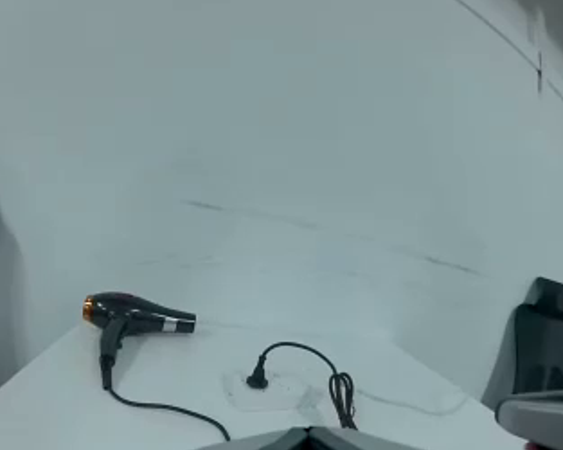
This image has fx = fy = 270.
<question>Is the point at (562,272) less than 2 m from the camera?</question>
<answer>yes</answer>
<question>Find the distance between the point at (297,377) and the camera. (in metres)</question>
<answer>0.423 m.</answer>
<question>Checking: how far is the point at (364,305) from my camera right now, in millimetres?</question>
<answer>It's roughly 769 mm from the lens.</answer>
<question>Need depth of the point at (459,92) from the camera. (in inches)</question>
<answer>Depth: 34.2 in.</answer>
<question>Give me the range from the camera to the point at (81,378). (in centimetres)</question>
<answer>32.7 cm.</answer>
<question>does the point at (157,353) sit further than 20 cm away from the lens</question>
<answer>yes</answer>
